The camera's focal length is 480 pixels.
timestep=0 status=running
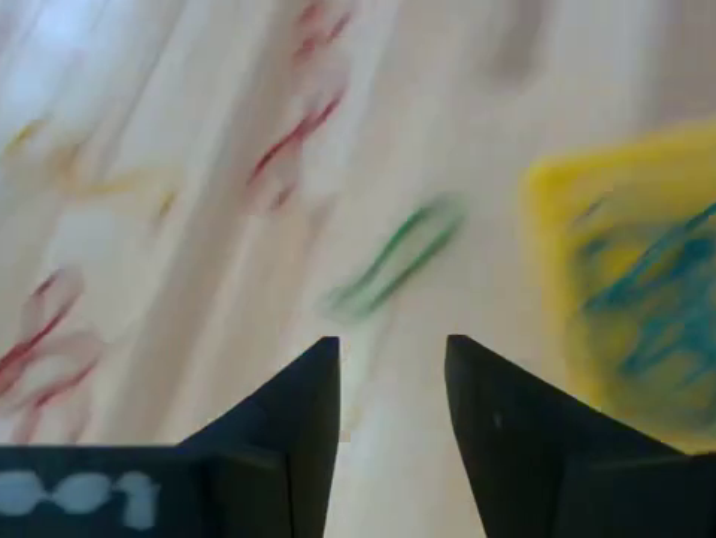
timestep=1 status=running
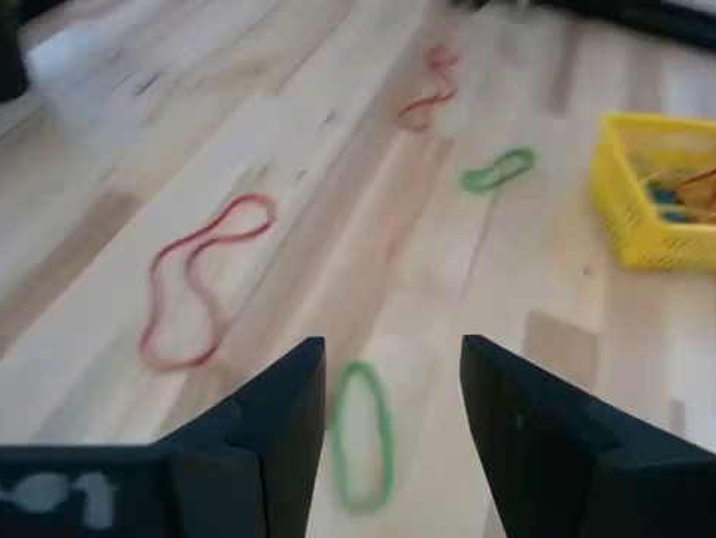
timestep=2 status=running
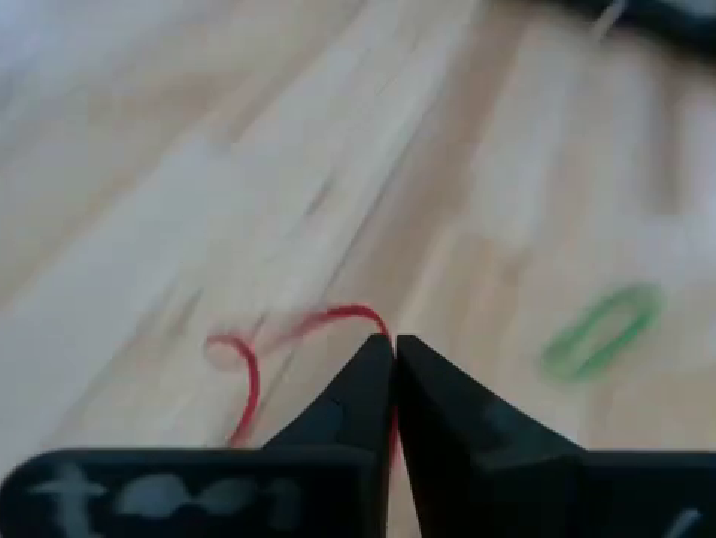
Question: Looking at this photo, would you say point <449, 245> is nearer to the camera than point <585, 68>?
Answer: Yes.

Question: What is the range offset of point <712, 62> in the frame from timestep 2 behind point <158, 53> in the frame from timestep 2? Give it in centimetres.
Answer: Roughly 15.0 centimetres.

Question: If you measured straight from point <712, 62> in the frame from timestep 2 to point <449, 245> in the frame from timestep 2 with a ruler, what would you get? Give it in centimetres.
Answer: They're about 34.9 centimetres apart.

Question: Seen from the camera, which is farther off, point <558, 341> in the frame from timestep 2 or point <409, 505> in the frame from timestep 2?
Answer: Point <558, 341> in the frame from timestep 2 is farther.

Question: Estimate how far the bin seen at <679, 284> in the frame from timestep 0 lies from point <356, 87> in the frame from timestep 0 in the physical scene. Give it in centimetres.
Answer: It comes to 19.1 centimetres.

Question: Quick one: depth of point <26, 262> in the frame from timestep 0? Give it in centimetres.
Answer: Maybe 29.8 centimetres.

